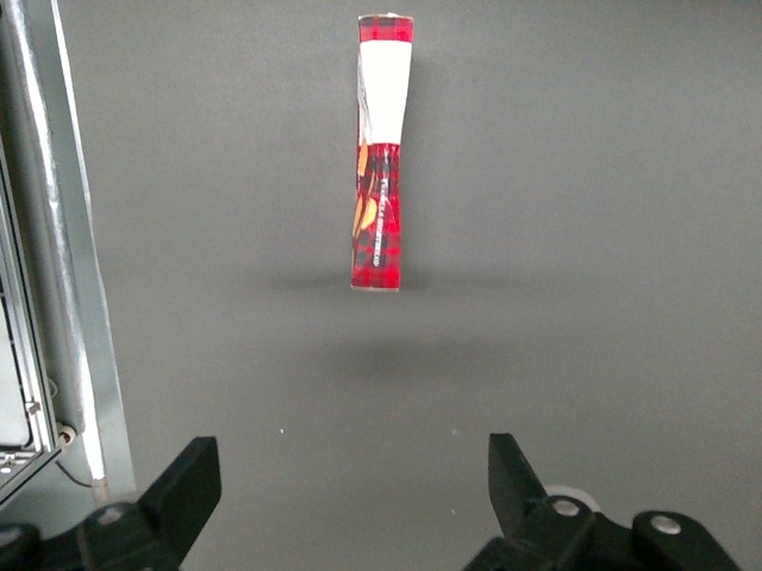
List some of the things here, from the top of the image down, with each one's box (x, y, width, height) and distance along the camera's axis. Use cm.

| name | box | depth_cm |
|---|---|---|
| silver metal frame | [0, 0, 135, 503] | 46.7 |
| red plaid snack packet | [351, 14, 62, 277] | 34.6 |

